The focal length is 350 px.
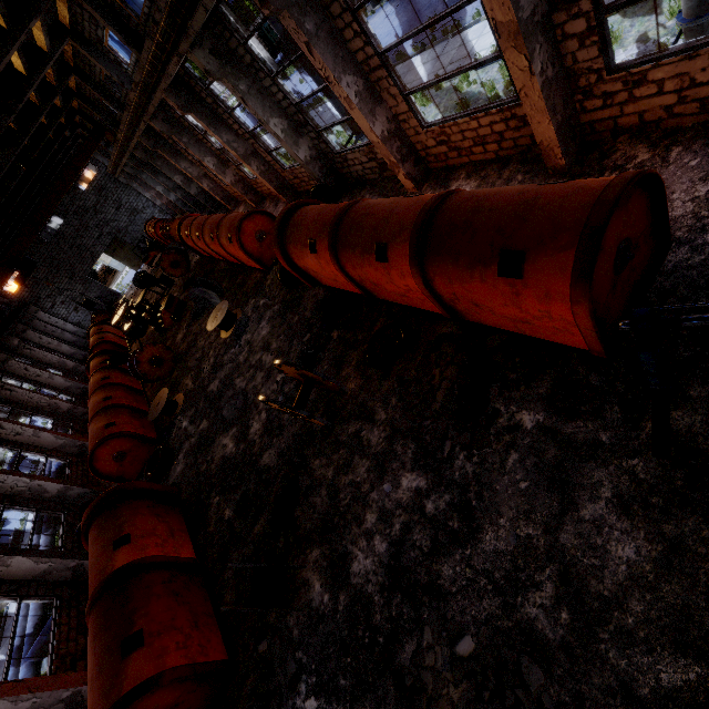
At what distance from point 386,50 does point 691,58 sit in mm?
5755

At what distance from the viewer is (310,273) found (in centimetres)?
1156

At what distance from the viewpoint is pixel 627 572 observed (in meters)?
4.35

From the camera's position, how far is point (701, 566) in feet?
13.1

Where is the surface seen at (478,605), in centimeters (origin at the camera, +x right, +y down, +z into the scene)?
(182, 369, 521)

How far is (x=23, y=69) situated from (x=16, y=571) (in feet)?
61.0

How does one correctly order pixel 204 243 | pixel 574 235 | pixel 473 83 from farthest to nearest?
1. pixel 204 243
2. pixel 473 83
3. pixel 574 235

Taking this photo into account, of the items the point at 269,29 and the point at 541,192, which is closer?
the point at 541,192

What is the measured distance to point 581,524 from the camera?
4855mm

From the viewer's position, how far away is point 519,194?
5352 mm

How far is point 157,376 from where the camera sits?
17750 mm

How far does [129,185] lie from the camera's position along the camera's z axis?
3900cm

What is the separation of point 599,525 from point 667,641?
1220 millimetres

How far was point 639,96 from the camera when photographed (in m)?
6.26

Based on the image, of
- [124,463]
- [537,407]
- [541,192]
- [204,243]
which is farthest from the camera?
[204,243]

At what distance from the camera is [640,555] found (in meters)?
4.35

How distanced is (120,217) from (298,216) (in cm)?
3919

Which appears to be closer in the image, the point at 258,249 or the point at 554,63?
the point at 554,63

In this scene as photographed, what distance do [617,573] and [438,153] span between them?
10.3m

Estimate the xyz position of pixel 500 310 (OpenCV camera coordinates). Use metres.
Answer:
(2.52, -0.76, 6.13)

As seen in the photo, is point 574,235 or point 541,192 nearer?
point 574,235

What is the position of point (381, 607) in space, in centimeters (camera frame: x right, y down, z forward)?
(47, 437, 611)

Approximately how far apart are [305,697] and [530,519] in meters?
5.15
